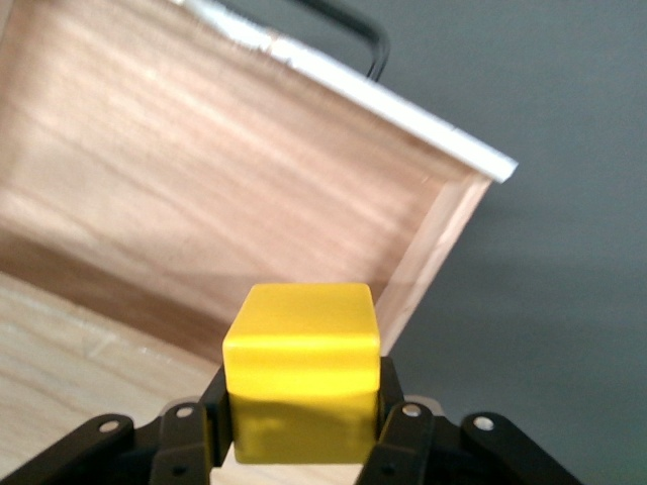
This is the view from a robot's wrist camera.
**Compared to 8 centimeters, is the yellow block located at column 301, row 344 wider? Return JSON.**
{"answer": false}

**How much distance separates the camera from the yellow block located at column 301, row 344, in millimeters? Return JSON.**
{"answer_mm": 123}

